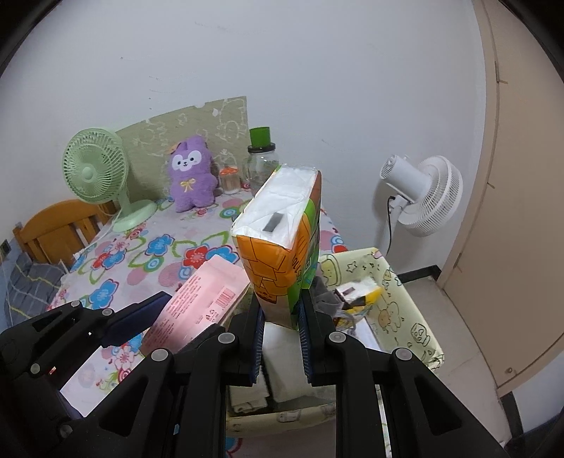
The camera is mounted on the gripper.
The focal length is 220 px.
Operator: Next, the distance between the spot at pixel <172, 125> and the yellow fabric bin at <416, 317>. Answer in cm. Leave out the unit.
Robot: 72.7
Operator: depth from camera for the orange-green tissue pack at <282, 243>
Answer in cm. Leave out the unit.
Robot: 6.7
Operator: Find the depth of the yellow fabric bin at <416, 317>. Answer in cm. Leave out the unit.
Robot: 15.8
